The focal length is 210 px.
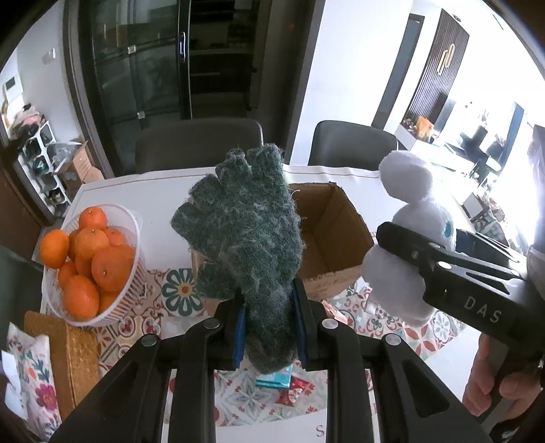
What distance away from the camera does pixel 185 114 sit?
1.173 m

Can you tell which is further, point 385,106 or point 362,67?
point 385,106

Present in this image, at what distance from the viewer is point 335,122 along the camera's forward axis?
58.2cm

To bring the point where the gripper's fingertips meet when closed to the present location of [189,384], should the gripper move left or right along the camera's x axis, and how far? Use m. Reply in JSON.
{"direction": "left", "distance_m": 0.023}

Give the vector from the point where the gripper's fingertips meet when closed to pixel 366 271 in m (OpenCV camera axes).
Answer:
(0.070, -0.006, 0.009)

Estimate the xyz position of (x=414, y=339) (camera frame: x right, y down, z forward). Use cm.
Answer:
(30.9, 23.1, 32.4)

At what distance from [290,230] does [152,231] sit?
39.5cm

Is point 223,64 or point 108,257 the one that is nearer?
point 108,257

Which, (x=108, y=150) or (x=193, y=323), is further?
(x=108, y=150)

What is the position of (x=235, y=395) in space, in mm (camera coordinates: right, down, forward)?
(-54, 258, 253)

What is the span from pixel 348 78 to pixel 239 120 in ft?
3.444

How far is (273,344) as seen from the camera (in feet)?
0.292

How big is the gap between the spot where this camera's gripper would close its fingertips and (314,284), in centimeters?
12.6

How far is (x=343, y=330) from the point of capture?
70 millimetres

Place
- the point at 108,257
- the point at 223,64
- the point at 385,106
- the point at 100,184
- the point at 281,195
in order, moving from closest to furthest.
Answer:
the point at 281,195, the point at 108,257, the point at 100,184, the point at 223,64, the point at 385,106

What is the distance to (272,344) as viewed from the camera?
8.9 cm

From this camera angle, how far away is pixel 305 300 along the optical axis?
0.095 m

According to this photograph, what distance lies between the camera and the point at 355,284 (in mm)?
391

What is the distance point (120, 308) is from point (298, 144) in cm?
148.2

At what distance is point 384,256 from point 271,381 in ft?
0.827

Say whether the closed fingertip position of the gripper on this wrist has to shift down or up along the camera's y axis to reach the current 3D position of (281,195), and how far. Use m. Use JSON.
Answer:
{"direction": "up", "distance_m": 0.055}

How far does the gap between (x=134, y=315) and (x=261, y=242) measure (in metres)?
0.343

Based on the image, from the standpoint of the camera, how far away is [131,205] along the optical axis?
43.7 cm

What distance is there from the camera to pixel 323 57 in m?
0.894

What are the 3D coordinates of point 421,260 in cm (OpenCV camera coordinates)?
(8.4, 1.6, 9.3)

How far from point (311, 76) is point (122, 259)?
4.342ft

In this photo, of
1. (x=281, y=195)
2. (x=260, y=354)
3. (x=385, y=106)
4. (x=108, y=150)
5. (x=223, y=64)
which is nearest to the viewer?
(x=260, y=354)
